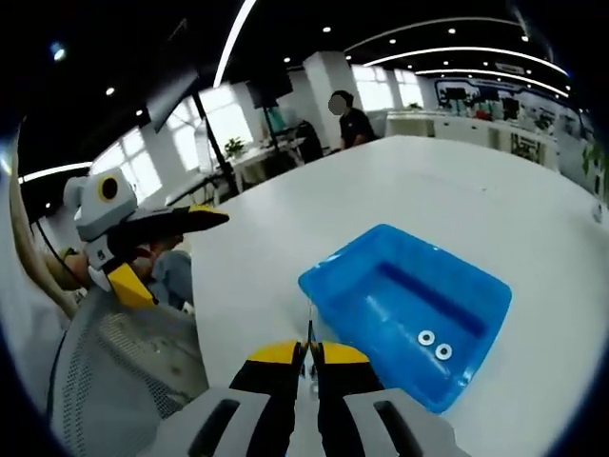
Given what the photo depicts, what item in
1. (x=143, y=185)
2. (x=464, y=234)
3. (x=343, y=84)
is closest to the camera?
(x=464, y=234)

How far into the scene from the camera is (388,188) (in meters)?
0.422

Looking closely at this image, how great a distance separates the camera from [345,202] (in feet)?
1.361

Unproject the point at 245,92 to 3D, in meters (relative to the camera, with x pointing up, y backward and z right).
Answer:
(3.146, -3.177, -1.270)

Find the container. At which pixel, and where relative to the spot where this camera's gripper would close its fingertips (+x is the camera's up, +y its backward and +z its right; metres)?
(380,287), offset (0.013, -0.088, 0.078)

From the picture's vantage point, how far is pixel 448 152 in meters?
0.552

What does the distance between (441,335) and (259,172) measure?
2987 millimetres

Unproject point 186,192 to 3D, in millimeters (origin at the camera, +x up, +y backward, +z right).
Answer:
(202, -677, -475)

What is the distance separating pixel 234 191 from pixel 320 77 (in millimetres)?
3479

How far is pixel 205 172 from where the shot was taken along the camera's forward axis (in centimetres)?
81.2

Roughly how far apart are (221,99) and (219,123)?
1.790ft

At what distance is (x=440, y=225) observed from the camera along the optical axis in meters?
0.270

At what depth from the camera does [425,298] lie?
0.178 metres

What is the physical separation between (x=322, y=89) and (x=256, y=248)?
400.3cm

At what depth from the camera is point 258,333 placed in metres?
0.209

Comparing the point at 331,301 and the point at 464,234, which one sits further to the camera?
the point at 464,234

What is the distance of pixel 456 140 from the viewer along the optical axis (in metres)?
1.684

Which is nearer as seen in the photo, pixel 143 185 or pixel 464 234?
pixel 464 234
